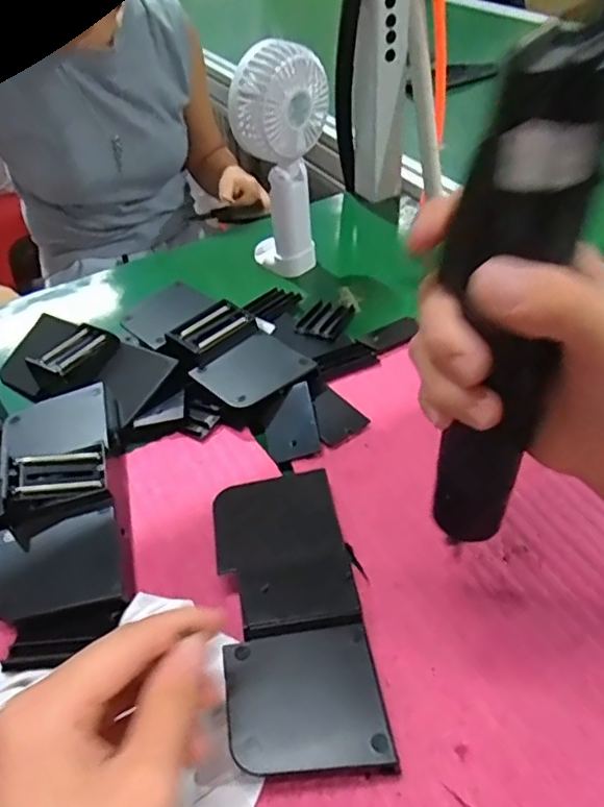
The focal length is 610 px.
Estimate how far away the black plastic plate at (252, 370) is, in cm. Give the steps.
Edge pixels: (189, 374), (315, 364)
Real size ≈ 9.2 cm
Apparent size = √((315 − 189)² + (374 − 364)²) = 126 px
Distance from the camera = focal length × real size ÷ apparent size = 610 × 9.2 ÷ 126 = 44.5 cm
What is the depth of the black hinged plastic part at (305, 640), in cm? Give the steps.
Edge pixels: (259, 480), (321, 771)
Real size ≈ 15.8 cm
Apparent size = √((321 − 259)² + (771 − 480)²) = 298 px
Distance from the camera = focal length × real size ÷ apparent size = 610 × 15.8 ÷ 298 = 32.3 cm
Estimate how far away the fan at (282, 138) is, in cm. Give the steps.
Edge pixels: (282, 38), (264, 268)
Real size ≈ 20.6 cm
Apparent size = √((282 − 264)² + (268 − 38)²) = 231 px
Distance from the camera = focal length × real size ÷ apparent size = 610 × 20.6 ÷ 231 = 54.4 cm
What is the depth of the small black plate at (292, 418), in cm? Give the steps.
Edge pixels: (293, 385), (309, 457)
Real size ≈ 5.2 cm
Apparent size = √((309 − 293)² + (457 − 385)²) = 74 px
Distance from the camera = focal length × real size ÷ apparent size = 610 × 5.2 ÷ 74 = 42.9 cm
